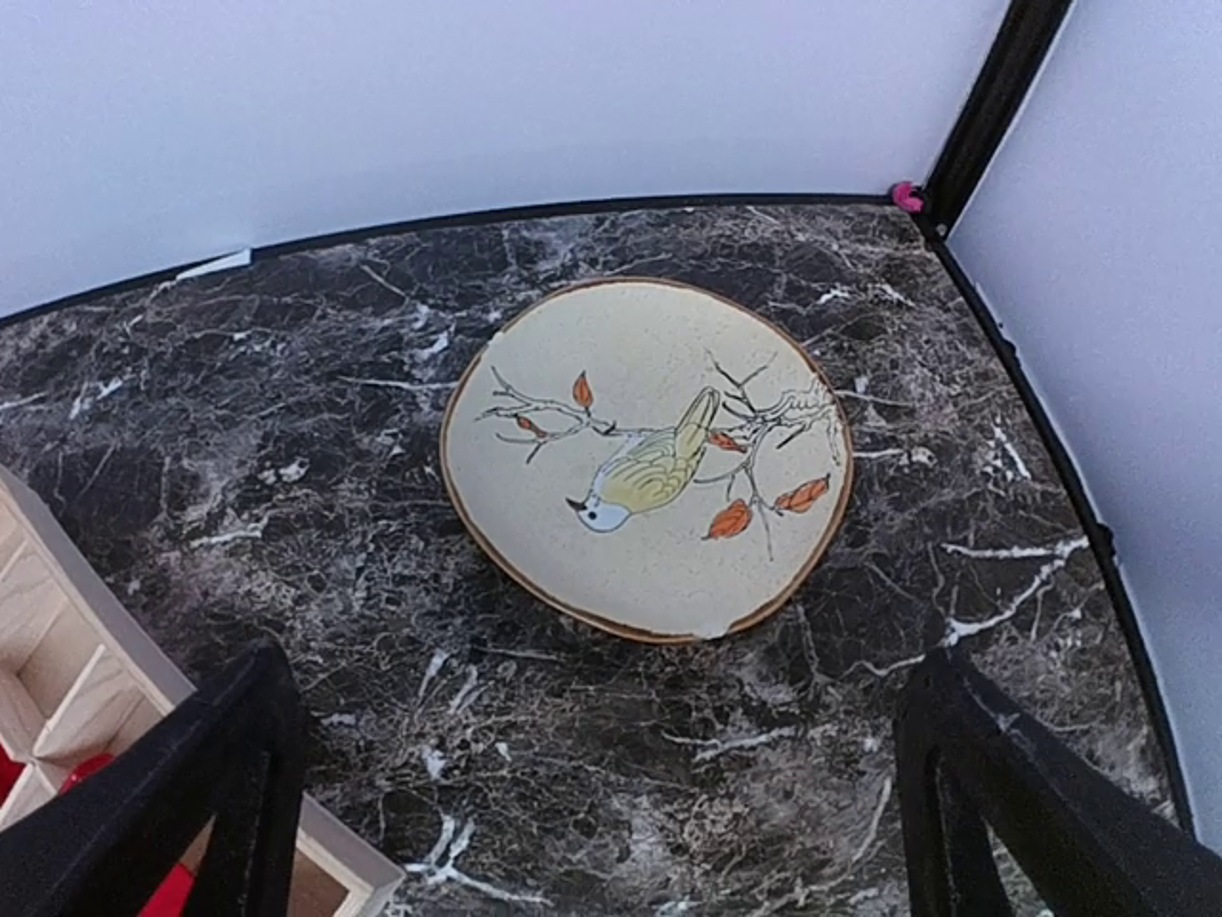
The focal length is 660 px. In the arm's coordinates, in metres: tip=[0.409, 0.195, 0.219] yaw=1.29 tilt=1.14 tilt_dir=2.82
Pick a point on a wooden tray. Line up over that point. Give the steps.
Wooden tray: pixel (86, 682)
Where the gripper would land: (563, 774)
Error right in the image ≈ -0.213 m
Error up in the image ≈ 0.009 m
Image right, in the arm's axes = (cos(yaw), sin(yaw)) = (cos(1.29), sin(1.29)) = (0.277, 0.961)
Image up, in the arm's axes = (-sin(yaw), cos(yaw)) = (-0.961, 0.277)
Move = error right × image right + error up × image up = -0.213 × (0.277, 0.961) + 0.009 × (-0.961, 0.277) = (-0.068, -0.202) m
Target = tip + move = (0.409, 0.195) + (-0.068, -0.202) = (0.341, -0.007) m
Length of the move = √((-0.068)² + (-0.202)²) = 0.213 m
Lined up already (within 0.02 m)? 0.213 ≥ 0.02, so no
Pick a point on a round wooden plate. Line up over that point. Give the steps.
Round wooden plate: pixel (646, 447)
Where the gripper would land: (563, 774)
Error right in the image ≈ 0.037 m
Error up in the image ≈ 0.154 m
Image right, in the arm's axes = (cos(yaw), sin(yaw)) = (cos(1.29), sin(1.29)) = (0.277, 0.961)
Image up, in the arm's axes = (-sin(yaw), cos(yaw)) = (-0.961, 0.277)
Move = error right × image right + error up × image up = 0.037 × (0.277, 0.961) + 0.154 × (-0.961, 0.277) = (-0.138, 0.078) m
Target = tip + move = (0.409, 0.195) + (-0.138, 0.078) = (0.271, 0.273) m
Length of the move = √((-0.138)² + 0.078²) = 0.159 m
Lined up already (within 0.02 m)? 0.159 ≥ 0.02, so no
